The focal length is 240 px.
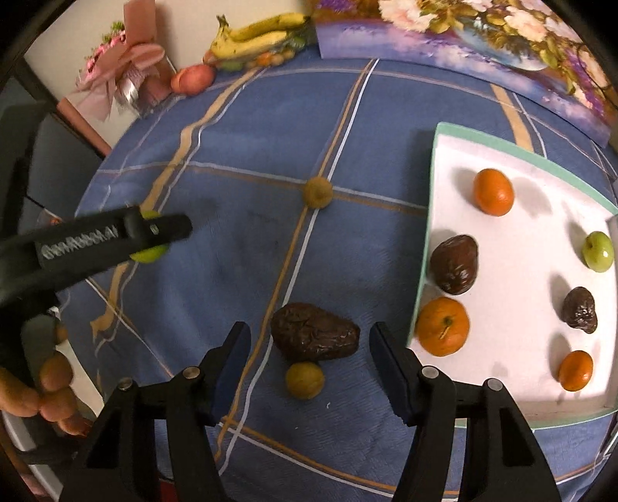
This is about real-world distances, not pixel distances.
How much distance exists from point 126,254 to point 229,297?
0.112m

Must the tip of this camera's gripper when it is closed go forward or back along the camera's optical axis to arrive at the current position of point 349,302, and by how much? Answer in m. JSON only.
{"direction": "forward", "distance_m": 0.032}

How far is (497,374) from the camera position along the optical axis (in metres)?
0.114

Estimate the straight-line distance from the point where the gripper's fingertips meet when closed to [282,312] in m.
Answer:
0.023

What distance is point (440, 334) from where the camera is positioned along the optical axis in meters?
0.113

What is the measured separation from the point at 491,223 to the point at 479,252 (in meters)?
0.032

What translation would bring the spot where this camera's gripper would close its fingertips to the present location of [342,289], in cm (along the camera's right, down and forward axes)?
(2.3, -2.0, 3.7)

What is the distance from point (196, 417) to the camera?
0.169ft

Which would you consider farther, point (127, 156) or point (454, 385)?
point (127, 156)

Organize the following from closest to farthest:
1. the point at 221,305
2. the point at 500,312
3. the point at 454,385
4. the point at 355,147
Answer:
the point at 454,385, the point at 500,312, the point at 221,305, the point at 355,147

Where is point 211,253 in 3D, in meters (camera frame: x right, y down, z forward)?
(-0.088, -0.010, 0.203)

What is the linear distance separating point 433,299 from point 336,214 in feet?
0.326

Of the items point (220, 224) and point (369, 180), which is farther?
point (220, 224)

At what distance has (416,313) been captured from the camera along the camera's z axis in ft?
0.399

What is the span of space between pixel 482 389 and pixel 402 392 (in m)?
0.033

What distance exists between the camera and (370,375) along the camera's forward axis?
0.464ft

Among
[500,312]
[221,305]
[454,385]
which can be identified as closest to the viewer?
[454,385]

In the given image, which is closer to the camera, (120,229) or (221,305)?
(120,229)

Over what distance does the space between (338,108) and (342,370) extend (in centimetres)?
26.4

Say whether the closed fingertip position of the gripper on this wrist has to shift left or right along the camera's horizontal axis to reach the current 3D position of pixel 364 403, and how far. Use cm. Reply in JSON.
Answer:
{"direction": "right", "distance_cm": 3.6}

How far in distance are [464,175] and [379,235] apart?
0.104 meters

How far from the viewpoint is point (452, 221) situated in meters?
0.158

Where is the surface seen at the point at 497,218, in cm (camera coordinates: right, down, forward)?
(15.8, -3.9, 14.8)

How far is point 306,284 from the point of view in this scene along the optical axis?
0.568ft

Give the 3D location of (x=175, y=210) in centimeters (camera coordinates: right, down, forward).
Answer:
(-15.2, -6.2, 23.7)

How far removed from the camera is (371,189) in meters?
0.186

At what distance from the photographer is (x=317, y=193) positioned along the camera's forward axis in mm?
177
